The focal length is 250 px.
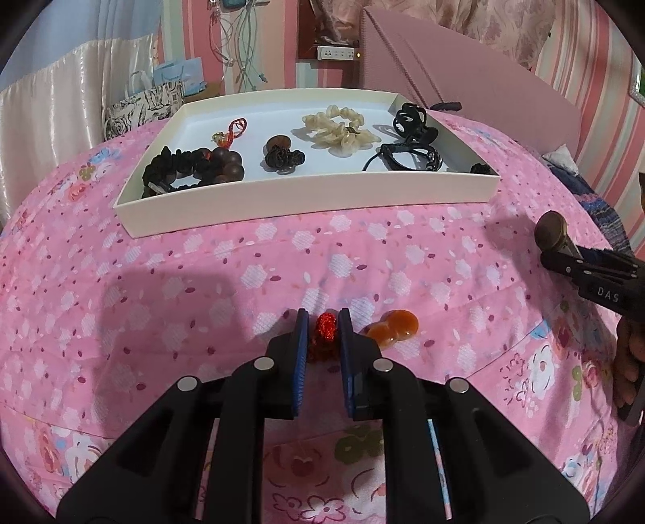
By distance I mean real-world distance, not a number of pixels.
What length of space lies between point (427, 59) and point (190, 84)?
2.932 feet

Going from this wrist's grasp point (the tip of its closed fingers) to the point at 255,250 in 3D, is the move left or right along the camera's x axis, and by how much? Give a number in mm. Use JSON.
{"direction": "left", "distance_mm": 42}

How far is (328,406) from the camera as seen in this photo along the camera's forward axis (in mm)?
96

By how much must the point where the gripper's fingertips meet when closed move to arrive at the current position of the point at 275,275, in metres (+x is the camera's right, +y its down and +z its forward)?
(-0.027, -0.024, 0.010)

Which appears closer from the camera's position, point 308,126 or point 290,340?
point 290,340

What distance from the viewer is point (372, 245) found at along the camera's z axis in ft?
0.528

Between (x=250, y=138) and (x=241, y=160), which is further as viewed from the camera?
(x=250, y=138)

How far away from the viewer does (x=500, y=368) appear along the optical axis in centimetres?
10.6

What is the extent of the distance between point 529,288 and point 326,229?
0.541 ft

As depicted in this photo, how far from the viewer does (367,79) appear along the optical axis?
2.421 ft

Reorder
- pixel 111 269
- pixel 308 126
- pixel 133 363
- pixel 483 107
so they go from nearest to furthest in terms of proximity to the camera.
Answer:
1. pixel 133 363
2. pixel 111 269
3. pixel 308 126
4. pixel 483 107

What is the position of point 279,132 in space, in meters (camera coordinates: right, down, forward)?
(-0.050, -0.145, 0.260)

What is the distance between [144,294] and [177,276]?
25 mm

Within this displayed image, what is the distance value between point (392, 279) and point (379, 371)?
0.080 m

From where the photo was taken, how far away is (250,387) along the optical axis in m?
0.061

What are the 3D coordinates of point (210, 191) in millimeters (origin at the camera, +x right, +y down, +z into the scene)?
(-70, -41, 141)

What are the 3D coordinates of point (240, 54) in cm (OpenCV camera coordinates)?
(-31.1, -77.0, 67.1)

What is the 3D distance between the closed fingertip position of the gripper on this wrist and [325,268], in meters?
0.032

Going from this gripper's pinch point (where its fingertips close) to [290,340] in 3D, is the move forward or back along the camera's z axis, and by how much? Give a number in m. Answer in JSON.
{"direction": "back", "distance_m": 0.041}

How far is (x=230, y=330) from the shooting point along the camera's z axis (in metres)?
0.117

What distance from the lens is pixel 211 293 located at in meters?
0.130

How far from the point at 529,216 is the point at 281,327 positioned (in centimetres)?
26.8

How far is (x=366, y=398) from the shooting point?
0.207 ft

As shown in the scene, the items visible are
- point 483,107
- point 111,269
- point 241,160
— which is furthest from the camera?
point 483,107

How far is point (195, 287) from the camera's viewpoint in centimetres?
13.1

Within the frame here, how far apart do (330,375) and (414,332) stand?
0.049m

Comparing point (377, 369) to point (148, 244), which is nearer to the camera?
point (377, 369)
